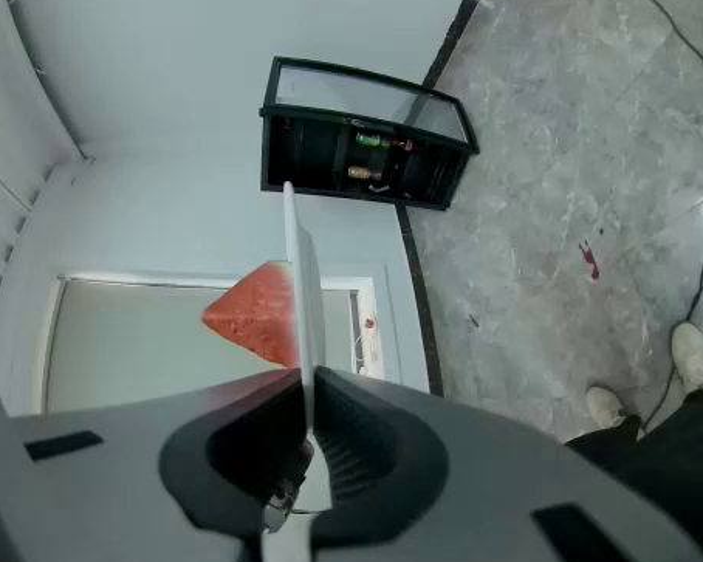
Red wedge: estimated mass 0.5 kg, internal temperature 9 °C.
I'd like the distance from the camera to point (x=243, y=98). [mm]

The camera sees point (x=243, y=98) at a depth of 1112 mm.

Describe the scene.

The view is turned sideways, with a gripper in a room with pale walls and a grey floor. The gripper holds a thin white object with a red, wedge-shaped piece that looks like watermelon against it. A dark cabinet with a clear panel stands by the wall, and someone's shoes show at the right edge.

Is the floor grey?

Yes, it is grey.

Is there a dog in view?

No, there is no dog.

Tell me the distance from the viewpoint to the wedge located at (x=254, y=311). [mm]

The wedge located at (x=254, y=311) appears at a camera distance of 115 mm.

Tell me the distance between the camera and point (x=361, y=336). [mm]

From the viewpoint of this photo, point (x=361, y=336) is 1504 mm away.

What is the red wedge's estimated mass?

The red wedge's estimated mass is 0.5 kg.

